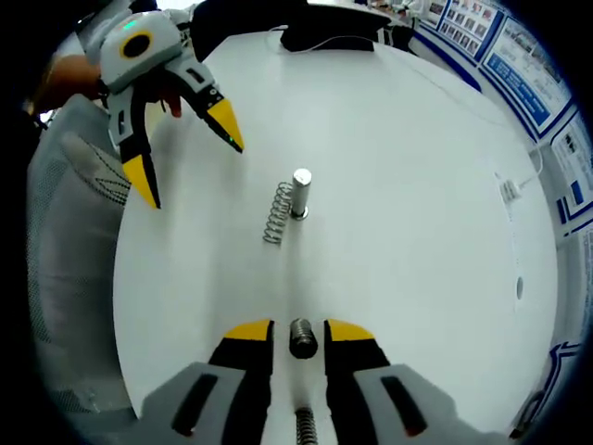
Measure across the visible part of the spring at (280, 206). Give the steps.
Physical size: about 5.7 cm
Edge pixels: (270, 242), (288, 183)
Apparent size = sqrt((288 - 270)^2 + (242 - 183)^2) = 62 px
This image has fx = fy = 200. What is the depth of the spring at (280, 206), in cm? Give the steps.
Depth = focal length * physical size / apparent size = 200 * 5.7 / 62 = 18.4 cm
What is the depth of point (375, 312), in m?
0.150
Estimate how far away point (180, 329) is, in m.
0.136
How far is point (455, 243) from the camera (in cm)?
17.3
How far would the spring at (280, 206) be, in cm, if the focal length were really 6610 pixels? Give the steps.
Depth = focal length * physical size / apparent size = 6610 * 5.7 / 62 = 607.7 cm
